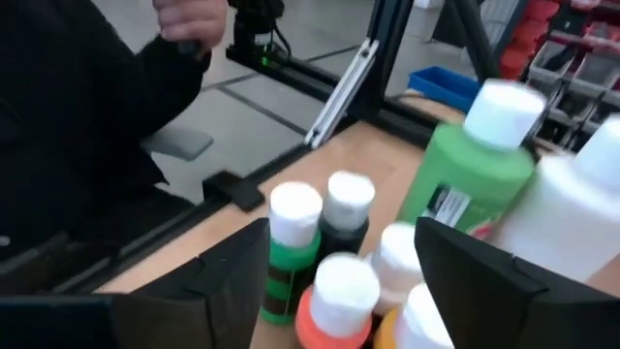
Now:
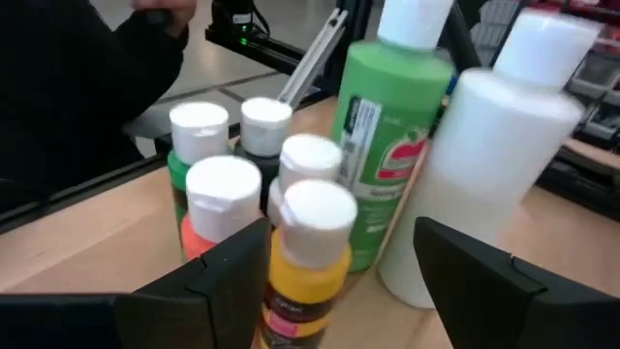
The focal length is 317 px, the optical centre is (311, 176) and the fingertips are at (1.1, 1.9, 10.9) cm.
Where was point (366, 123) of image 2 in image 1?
[453, 209]
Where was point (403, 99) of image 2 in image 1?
[490, 193]
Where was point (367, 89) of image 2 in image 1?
[455, 180]
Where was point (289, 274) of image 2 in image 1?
out of view
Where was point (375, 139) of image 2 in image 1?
[459, 222]
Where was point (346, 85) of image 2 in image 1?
[429, 169]
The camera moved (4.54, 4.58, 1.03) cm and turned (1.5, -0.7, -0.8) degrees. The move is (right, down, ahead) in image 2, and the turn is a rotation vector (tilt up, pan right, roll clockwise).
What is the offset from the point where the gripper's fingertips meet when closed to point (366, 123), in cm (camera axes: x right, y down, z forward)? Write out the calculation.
In image 1: (453, 209)
Lens distortion: small
Without the rotation = (453, 209) rotated by (-1.5, 0.7, 0.8) degrees = (458, 220)
Shift in y = 220 - 123 = 97 px
Pixels from centre = 220 - 176 = 44 px
Depth = (focal length * move down - pixels from centre * move ahead) / shift = (317 * 4.58 - 44 * 1.03) / 97 = (1451.86 - 45.32) / 97 = 1406.54 / 97 = 14.5 cm
Right of the camera = (x - centre x) * depth / focal length = (366 - 311) * 14.5 / 317 = 2.5 cm
Down from the camera = (y - centre y) * depth / focal length = (123 - 176) * 14.5 / 317 = -2.4 cm
Offset = (right, down, depth) - fingertips = (2.5, -2.4, 14.5) - (1.1, 1.9, 10.9) = (1.4, -4.3, 3.6) cm
Between the fingers? no
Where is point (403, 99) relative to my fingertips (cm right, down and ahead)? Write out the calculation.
In image 1: (490, 193)
Lens distortion: small
Without the rotation = (490, 193) rotated by (-1.5, 0.7, 0.8) degrees = (495, 204)
Shift in y = 204 - 99 = 105 px
Pixels from centre = 204 - 176 = 28 px
Depth = (focal length * move down - pixels from centre * move ahead) / shift = (317 * 4.58 - 28 * 1.03) / 105 = (1451.86 - 28.84) / 105 = 1423.02 / 105 = 13.6 cm
Right of the camera = (x - centre x) * depth / focal length = (403 - 311) * 13.6 / 317 = 3.9 cm
Down from the camera = (y - centre y) * depth / focal length = (99 - 176) * 13.6 / 317 = -3.3 cm
Offset = (right, down, depth) - fingertips = (3.9, -3.3, 13.6) - (1.1, 1.9, 10.9) = (2.8, -5.2, 2.7) cm
Between the fingers? no
